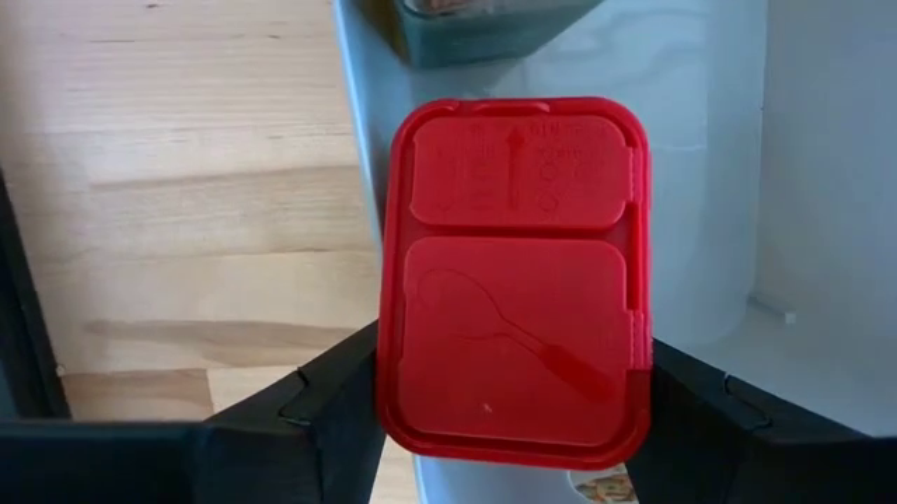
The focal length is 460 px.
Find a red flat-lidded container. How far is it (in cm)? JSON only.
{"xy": [515, 343], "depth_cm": 7.7}
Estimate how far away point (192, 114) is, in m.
0.159
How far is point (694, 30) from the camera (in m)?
0.156
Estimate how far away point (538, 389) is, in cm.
7.6
